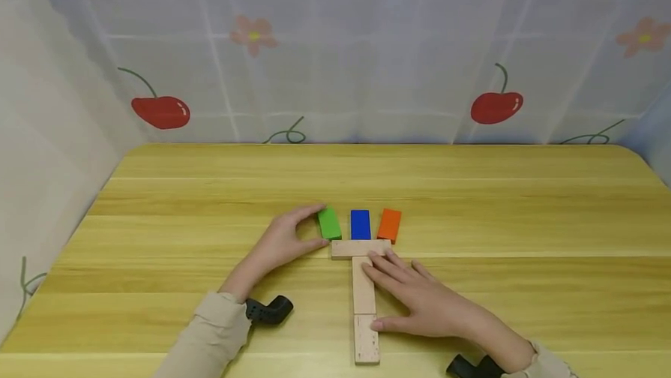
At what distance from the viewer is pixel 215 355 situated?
0.42 meters

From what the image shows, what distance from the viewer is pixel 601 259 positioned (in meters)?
0.53

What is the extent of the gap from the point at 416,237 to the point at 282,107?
1.133 ft

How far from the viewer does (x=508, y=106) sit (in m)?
0.64

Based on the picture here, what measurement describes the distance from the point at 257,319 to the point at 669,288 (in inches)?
22.03

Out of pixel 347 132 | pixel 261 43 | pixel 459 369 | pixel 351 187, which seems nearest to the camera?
pixel 459 369

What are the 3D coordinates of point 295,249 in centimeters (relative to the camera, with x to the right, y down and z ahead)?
(-5.5, 9.2, 50.6)

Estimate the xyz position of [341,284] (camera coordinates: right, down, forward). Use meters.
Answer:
(0.009, 0.146, 0.506)

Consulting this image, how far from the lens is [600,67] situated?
571mm

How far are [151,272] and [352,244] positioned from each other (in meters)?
0.29

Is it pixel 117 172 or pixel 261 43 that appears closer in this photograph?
pixel 261 43

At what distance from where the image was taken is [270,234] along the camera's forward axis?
499 millimetres

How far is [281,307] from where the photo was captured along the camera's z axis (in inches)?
18.19

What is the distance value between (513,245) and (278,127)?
0.47 m

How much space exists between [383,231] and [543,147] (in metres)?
0.41

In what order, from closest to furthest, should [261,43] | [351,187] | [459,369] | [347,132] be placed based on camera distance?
[459,369], [261,43], [351,187], [347,132]

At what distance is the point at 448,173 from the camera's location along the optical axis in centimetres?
64.2

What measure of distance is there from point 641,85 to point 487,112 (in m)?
0.26

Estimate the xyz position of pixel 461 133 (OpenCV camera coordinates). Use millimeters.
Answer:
(247, -120, 687)

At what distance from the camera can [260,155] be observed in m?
0.69

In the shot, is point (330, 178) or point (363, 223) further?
point (330, 178)

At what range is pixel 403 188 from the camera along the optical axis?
0.62 metres

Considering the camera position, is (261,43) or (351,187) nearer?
(261,43)
